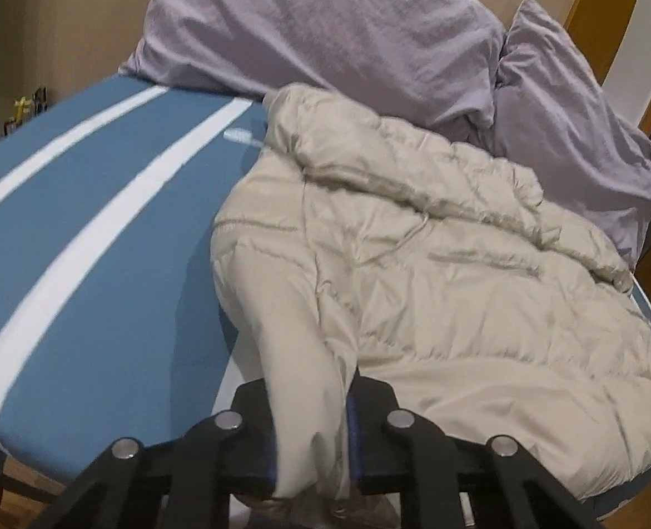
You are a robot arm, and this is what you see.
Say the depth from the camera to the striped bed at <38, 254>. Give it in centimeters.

17.0

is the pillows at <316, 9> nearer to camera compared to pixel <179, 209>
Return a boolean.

False

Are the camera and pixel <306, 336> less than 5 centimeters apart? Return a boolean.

False

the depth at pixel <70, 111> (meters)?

0.313

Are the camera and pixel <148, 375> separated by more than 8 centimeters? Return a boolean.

True

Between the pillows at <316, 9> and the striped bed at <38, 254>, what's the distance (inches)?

18.8

